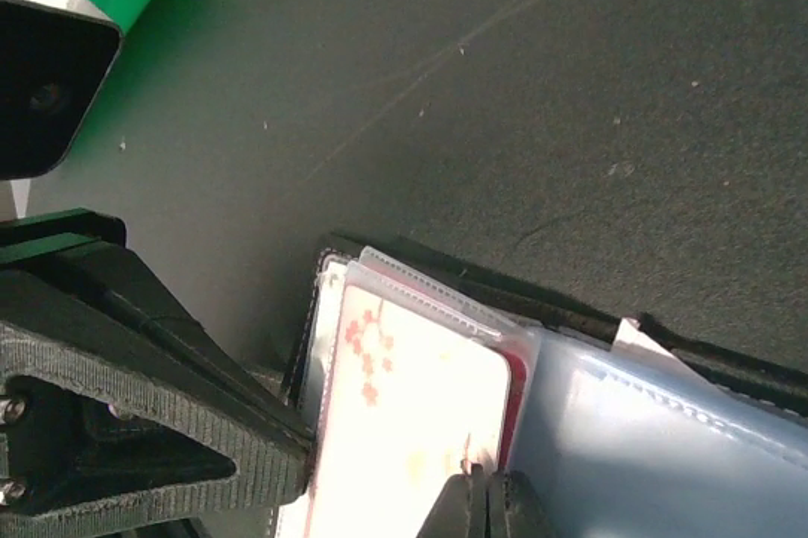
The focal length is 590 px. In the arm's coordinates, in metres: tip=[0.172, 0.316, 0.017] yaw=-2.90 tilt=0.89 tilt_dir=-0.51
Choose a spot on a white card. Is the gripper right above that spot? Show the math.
White card: at (419, 392)
Going straight down, the gripper lands at: (487, 504)
Gap right in the picture ≈ -0.019 m
Gap up in the picture ≈ 0.018 m
Picture right, in the arm's axes = (cos(yaw), sin(yaw)) = (cos(-2.90), sin(-2.90)) = (-0.971, -0.239)
Picture up, in the arm's axes = (-sin(yaw), cos(yaw)) = (0.239, -0.971)
Move = gap right × picture right + gap up × picture up = -0.019 × (-0.971, -0.239) + 0.018 × (0.239, -0.971) = (0.023, -0.013) m
Target = tip + move = (0.172, 0.316) + (0.023, -0.013) = (0.195, 0.303) m
Length of the move = √(0.023² + (-0.013)²) = 0.026 m
Lined up (within 0.02 m)? 0.026 ≥ 0.02, so no
